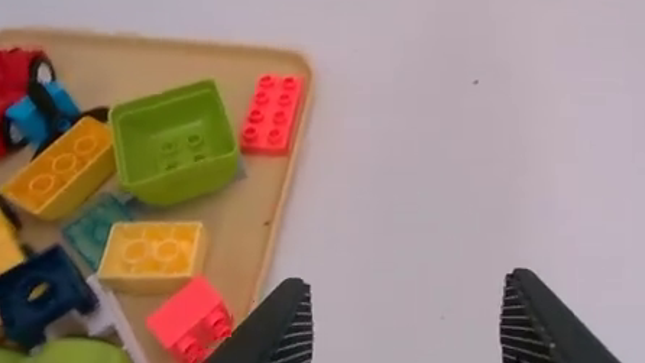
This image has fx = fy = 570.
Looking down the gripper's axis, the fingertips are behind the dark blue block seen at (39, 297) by 12.1 cm.
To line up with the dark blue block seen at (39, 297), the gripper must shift left.
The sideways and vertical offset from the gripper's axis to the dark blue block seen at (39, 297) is 16.9 cm left and 12.2 cm down.
